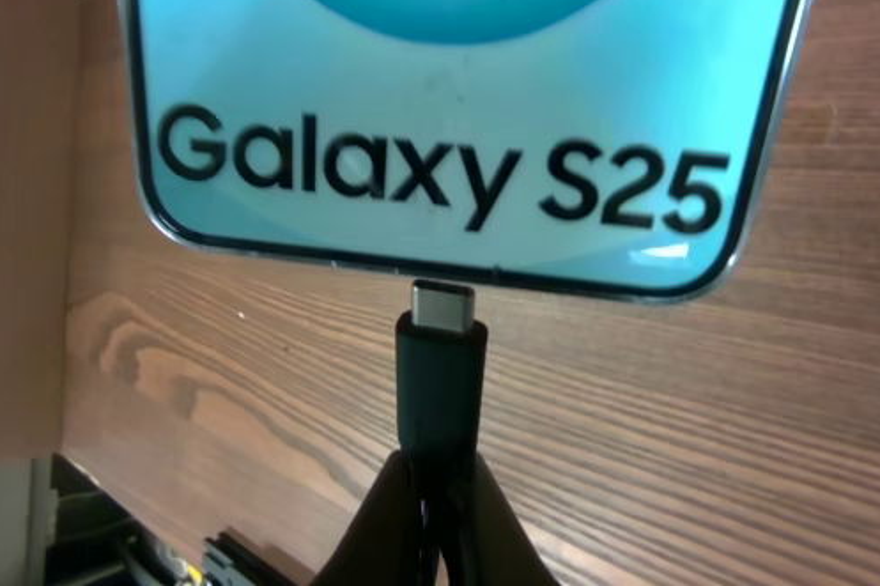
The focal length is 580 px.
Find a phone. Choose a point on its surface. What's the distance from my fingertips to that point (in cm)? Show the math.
Where the fingertips would meet: at (436, 476), depth ≈ 9.5 cm
Phone: at (480, 115), depth ≈ 5.9 cm
Forward = object depth - fingertip depth = 5.9 - 9.5 = -3.6 cm
Right of the fingertips ≈ 0.5 cm
Down from the fingertips ≈ -5.0 cm
Total distance = sqrt(forward^2 + right^2 + down^2) = sqrt((-3.6)^2 + 0.5^2 + (-5.0)^2) = 6.2 cm
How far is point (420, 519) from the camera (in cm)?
7.6
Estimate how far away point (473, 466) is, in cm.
8.3
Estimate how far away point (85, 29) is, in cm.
71.3
